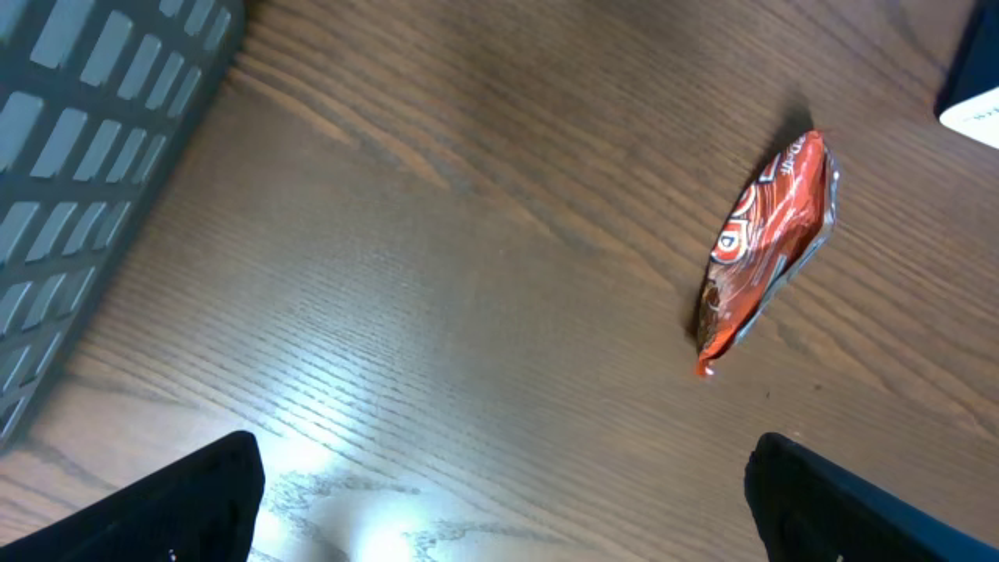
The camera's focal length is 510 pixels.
the grey basket located at column 113, row 63 side relative to gripper (left/right):
left
the grey basket located at column 113, row 63 approach-axis distance ahead of gripper:
5.0 in
fingers-to-grey basket located at column 113, row 63 vertical offset, tool frame:
2.5 in up
